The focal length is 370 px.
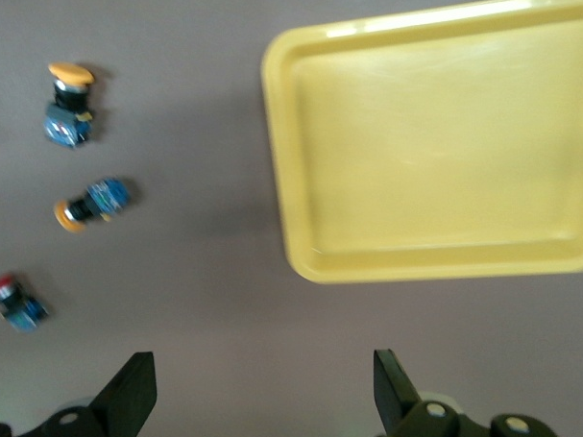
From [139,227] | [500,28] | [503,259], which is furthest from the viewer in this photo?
[139,227]

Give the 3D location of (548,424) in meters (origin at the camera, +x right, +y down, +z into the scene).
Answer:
(0.352, 0.281, 0.503)

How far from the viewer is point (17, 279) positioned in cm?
52.0

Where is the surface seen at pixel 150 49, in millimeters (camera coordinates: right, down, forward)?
(-144, -172, 376)

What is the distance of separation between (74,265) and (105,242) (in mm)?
65

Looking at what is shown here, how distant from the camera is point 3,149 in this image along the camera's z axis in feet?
1.454

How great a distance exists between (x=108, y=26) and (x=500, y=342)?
574 millimetres

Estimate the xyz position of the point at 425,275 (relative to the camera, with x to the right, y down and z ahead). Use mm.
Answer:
(146, 62, 407)

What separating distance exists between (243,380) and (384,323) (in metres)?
0.228

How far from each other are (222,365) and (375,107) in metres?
0.407

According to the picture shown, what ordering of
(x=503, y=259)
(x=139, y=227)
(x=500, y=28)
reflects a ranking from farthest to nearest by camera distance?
(x=139, y=227), (x=503, y=259), (x=500, y=28)

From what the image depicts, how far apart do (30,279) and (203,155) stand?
33.1cm

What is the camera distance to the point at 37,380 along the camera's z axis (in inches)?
23.64

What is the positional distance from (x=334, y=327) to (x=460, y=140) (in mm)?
272

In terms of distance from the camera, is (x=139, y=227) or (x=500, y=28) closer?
(x=500, y=28)

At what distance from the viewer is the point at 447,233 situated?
41.4 centimetres

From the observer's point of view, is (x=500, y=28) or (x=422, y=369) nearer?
(x=500, y=28)

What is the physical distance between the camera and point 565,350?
45.4 centimetres

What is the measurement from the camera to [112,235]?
0.472 meters

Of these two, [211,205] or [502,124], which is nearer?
[502,124]

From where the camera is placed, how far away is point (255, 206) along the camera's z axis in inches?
16.93

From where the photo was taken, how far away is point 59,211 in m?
0.435

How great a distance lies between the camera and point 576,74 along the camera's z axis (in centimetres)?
33.7
